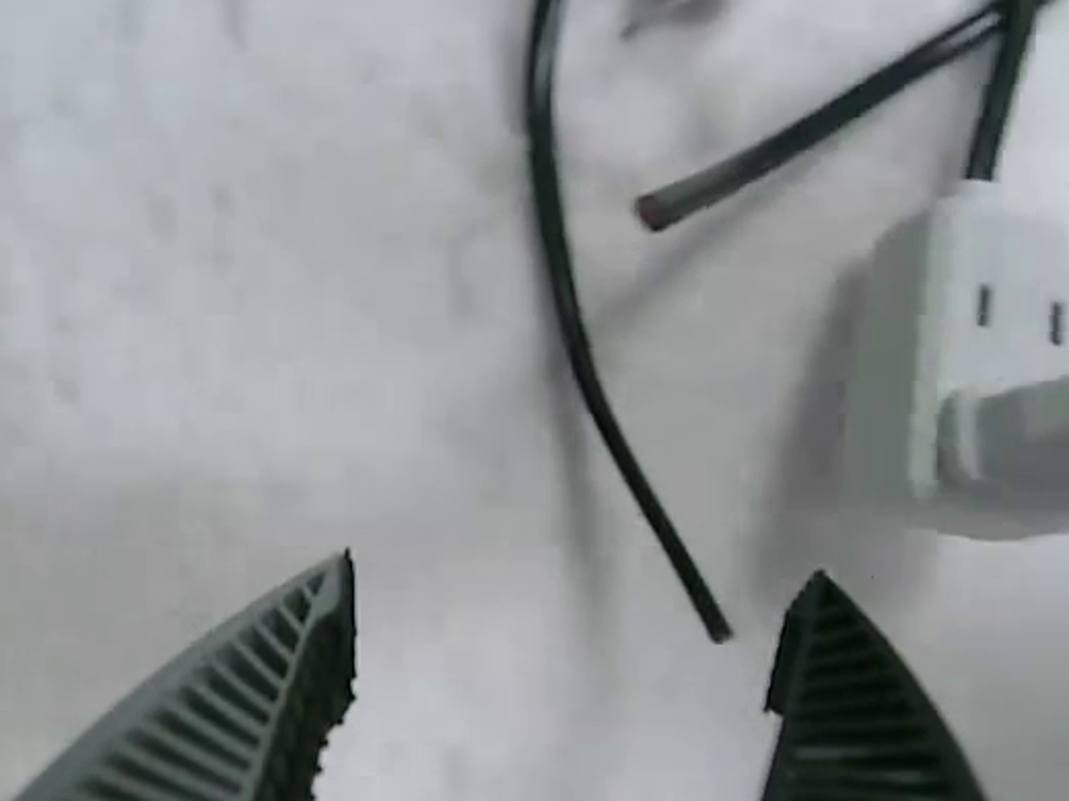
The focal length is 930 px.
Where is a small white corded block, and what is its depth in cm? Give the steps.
Pixel: (956, 402)
Opposite edges: (956, 190), (956, 532)
Size in pixels = 532 - 190 = 342 px
Physical size ~ 5.1 cm
Distance = focal length * physical size / size in pixels = 930 * 5.1 / 342 = 13.9 cm
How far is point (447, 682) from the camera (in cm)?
17.2
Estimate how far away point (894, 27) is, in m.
0.16
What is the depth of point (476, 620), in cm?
17.1
